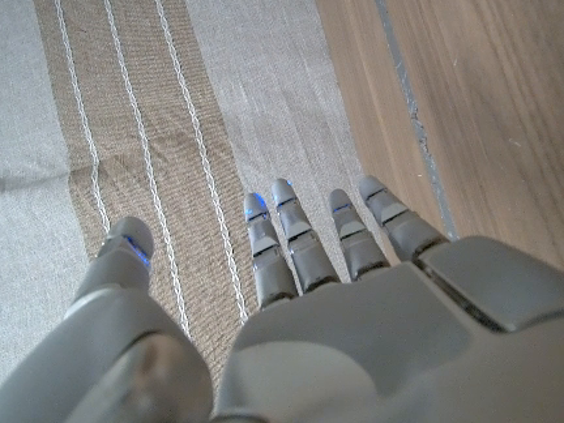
Which is farther away in this picture, point (x=227, y=167) or point (x=539, y=206)?

point (x=227, y=167)

Point (x=128, y=172) is how far from the camera (cm)? Leave out the unit.

56.6

camera to point (x=559, y=183) distance pls
(Unit: cm) Leave out the unit.

13.5

How far back from the lens is point (x=337, y=59) (cm)? Leave out the unit.

51.0

is the camera less than 29 cm away from point (x=457, y=158)
(yes/no)

Yes

